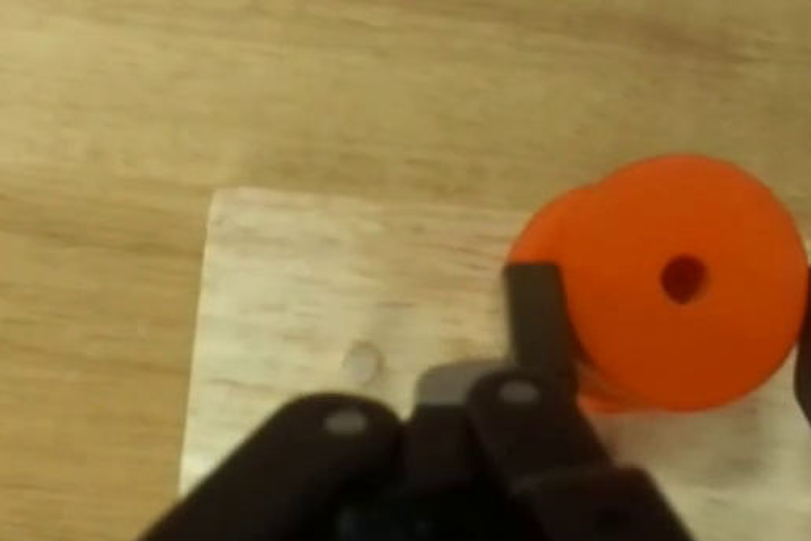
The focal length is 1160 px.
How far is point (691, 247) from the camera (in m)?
0.159
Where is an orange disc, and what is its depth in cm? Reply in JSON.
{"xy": [702, 344], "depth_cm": 15.8}
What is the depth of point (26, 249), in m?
0.197
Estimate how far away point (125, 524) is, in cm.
19.2
